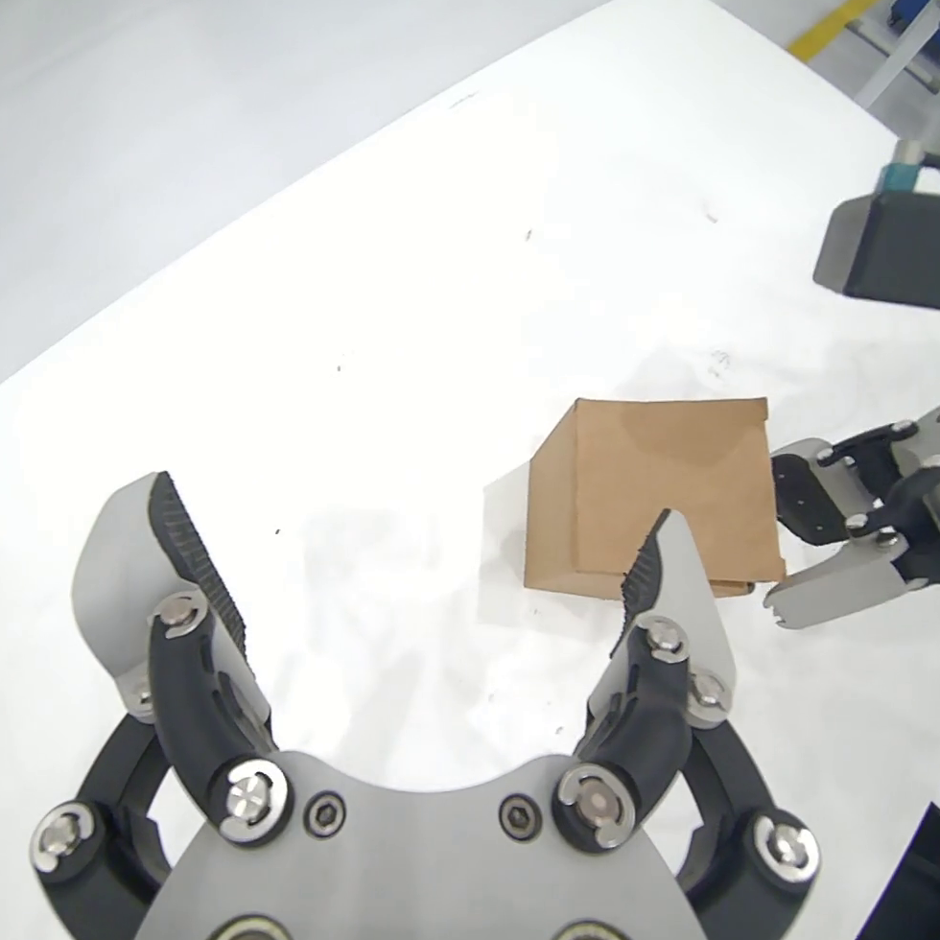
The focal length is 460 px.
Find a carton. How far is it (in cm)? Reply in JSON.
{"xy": [646, 497], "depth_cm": 20.0}
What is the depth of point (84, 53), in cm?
128.6
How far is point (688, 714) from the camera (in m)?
0.076
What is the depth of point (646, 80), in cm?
39.9
